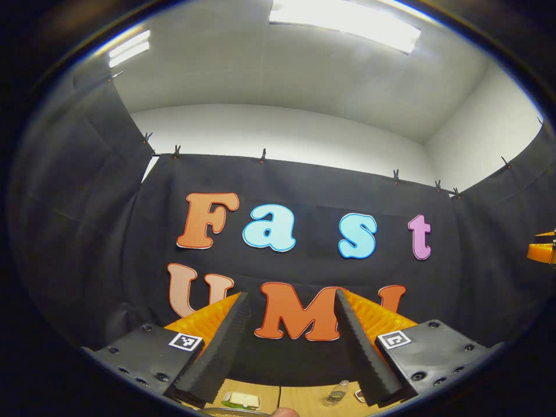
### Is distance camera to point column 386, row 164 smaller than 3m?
yes

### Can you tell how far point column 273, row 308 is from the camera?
roughly 0.56m

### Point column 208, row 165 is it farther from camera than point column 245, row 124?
no

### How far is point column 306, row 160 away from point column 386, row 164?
roughly 0.84m

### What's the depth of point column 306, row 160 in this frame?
roughly 1.52m

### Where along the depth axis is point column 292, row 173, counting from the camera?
roughly 0.86m

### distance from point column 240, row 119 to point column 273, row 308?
roughly 1.95m

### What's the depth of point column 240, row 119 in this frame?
roughly 1.75m

